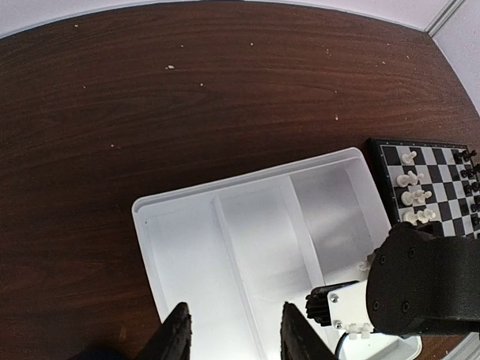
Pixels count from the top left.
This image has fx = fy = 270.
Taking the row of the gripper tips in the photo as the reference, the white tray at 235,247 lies above it.
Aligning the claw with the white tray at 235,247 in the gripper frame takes 2 mm to the left and 95 mm down.
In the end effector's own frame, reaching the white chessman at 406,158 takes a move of 255 mm to the right, 28 mm down and 263 mm forward.
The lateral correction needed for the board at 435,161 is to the right.
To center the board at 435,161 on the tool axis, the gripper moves 333 mm to the right and 37 mm down.
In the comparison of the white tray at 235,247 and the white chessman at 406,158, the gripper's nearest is the white tray.
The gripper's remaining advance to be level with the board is 279 mm.
